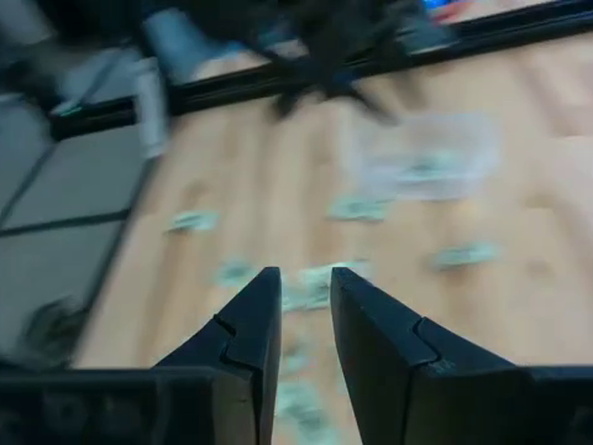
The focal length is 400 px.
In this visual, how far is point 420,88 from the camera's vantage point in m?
0.569

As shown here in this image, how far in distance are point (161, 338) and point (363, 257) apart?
0.216 metres

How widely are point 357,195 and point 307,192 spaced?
0.204ft

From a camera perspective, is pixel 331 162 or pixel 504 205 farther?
pixel 331 162

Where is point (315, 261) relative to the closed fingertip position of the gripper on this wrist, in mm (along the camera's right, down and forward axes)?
(14, 22, 303)

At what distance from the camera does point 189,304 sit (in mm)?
414

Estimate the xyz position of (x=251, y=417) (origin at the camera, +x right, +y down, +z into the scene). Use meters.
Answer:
(-0.006, 0.025, 0.051)

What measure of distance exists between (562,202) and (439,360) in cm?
40.1

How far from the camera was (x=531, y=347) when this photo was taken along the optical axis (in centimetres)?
31.2

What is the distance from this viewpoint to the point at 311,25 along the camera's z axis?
302 millimetres

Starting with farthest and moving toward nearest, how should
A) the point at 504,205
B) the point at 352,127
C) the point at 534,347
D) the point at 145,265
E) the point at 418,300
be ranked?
the point at 352,127 > the point at 145,265 > the point at 504,205 > the point at 418,300 > the point at 534,347

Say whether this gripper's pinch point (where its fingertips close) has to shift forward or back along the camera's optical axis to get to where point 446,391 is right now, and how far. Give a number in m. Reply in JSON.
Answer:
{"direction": "back", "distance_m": 0.054}

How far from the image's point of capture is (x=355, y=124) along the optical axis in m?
0.550

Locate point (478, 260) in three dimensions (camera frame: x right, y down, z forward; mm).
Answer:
(164, 34, 371)

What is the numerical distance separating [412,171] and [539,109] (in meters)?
0.171

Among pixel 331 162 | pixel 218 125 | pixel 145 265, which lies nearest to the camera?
pixel 145 265

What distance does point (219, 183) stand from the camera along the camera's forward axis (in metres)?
0.537

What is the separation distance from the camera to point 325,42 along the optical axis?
302 millimetres

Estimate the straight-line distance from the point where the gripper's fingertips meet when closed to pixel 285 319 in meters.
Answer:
0.276

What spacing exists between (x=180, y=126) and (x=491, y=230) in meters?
0.499

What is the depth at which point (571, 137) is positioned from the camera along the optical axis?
1.445 ft

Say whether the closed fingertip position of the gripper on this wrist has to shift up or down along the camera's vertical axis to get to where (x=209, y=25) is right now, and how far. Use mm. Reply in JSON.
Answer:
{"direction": "up", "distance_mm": 165}

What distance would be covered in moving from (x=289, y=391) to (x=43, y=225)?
2.134 metres

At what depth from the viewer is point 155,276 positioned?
45.1 cm

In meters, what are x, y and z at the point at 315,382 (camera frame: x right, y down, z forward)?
(0.015, 0.131, 0.331)

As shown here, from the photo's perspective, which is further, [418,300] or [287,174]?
[287,174]

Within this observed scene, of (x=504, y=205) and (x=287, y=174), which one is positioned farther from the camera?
(x=287, y=174)
